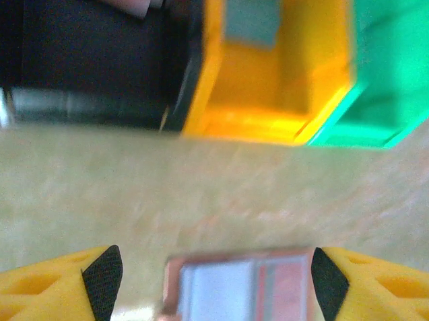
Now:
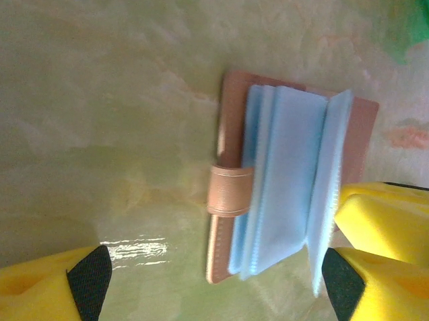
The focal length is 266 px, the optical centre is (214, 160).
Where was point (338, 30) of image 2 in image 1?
[213, 211]
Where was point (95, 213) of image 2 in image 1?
out of view
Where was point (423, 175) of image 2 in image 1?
[425, 236]
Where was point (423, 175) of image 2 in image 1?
[424, 236]
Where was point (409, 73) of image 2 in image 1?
[332, 178]
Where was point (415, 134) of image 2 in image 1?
[377, 213]
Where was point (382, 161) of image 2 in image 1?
hidden
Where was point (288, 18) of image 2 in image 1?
[160, 235]
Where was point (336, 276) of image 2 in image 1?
on the gripper
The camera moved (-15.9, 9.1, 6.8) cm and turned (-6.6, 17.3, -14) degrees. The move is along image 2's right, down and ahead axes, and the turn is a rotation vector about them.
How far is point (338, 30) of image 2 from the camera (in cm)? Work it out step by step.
In image 1: (213, 211)
Lens distortion: small
Corrected for the turn = (213, 211) rotated by (6.6, -17.3, 14) degrees = (122, 170)
Shift in x = 122 - 338 = -216 px
Pixels from centre = 122 - 214 = -92 px
Depth = (focal length × move right - pixels from centre × move ahead) / shift = (266 × (-15.9) - (-92) × 6.8) / (-216) = (-4229.4 - (-625.6)) / (-216) = -3603.8 / (-216) = 16.7 cm
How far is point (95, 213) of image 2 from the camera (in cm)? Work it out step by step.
In image 1: out of view, so can't triangulate
Estimated depth ≈ 9.3 cm
